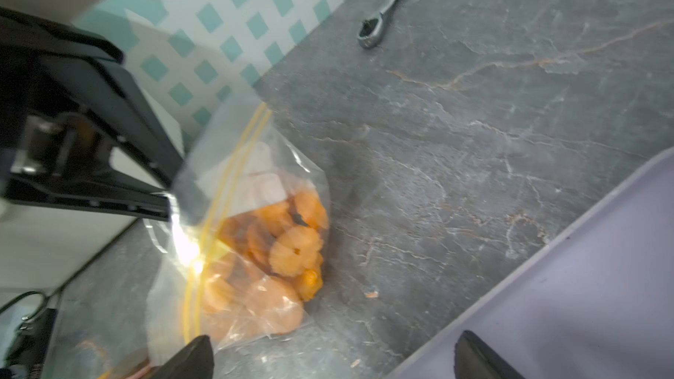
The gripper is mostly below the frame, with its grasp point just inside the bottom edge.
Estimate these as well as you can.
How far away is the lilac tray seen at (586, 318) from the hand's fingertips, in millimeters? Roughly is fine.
Around 122 mm.

